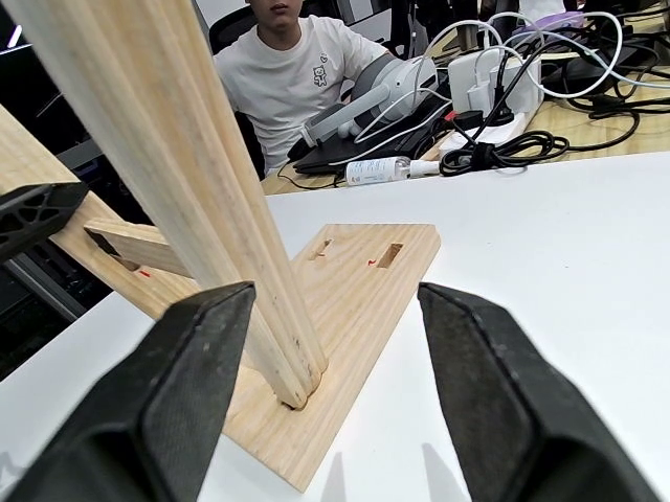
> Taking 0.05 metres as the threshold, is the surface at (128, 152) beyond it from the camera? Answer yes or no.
yes
